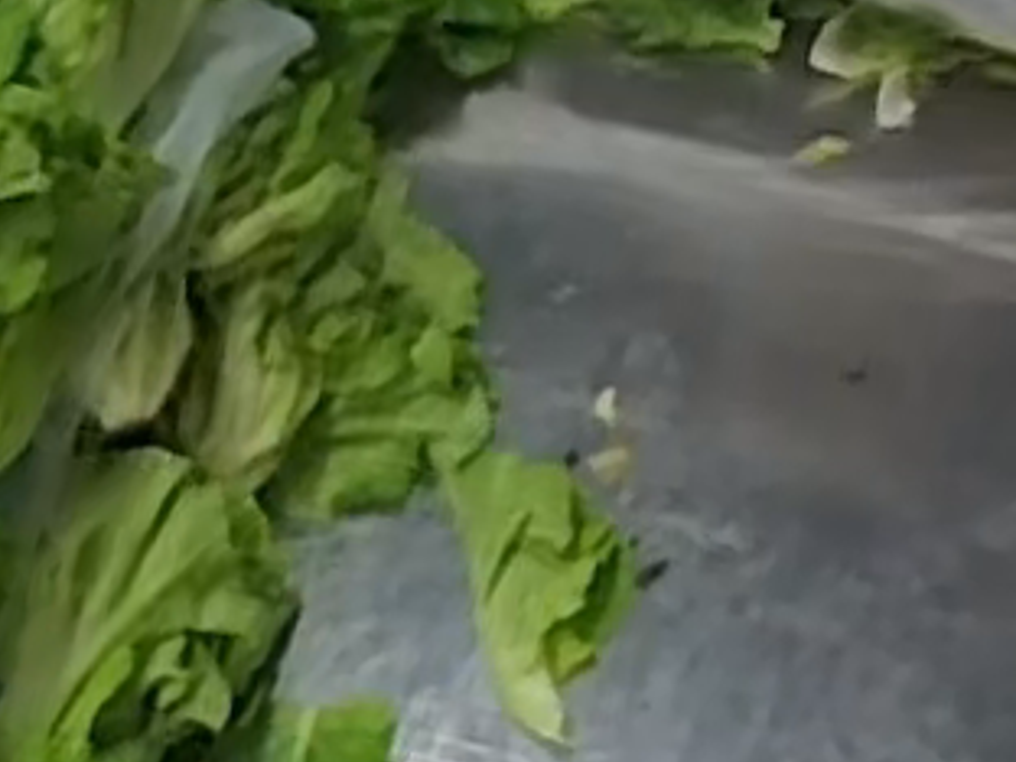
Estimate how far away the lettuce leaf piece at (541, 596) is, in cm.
63.3
